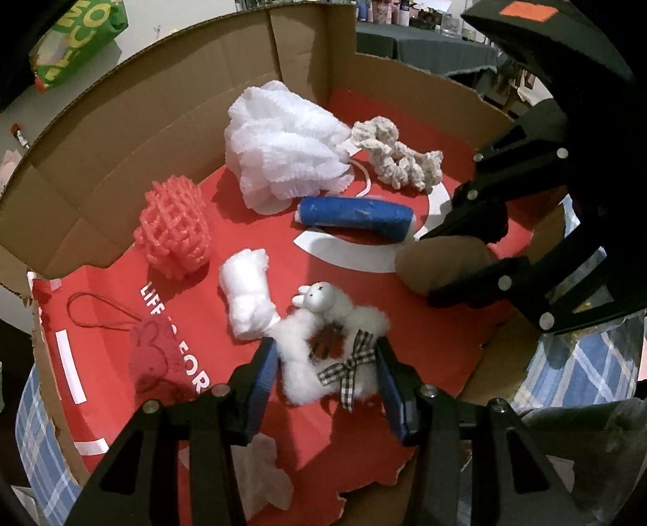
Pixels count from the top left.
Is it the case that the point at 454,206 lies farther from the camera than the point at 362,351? yes
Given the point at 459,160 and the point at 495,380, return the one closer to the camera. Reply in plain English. The point at 495,380, it seems.
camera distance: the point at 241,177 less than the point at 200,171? yes
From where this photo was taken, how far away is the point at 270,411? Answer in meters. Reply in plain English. That's 0.117 m.
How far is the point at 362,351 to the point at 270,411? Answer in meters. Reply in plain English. It's about 0.060 m.
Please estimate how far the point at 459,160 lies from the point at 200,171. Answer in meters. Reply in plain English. roughly 0.230 m
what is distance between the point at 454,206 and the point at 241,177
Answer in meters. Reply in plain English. Straight line: 0.146 m.
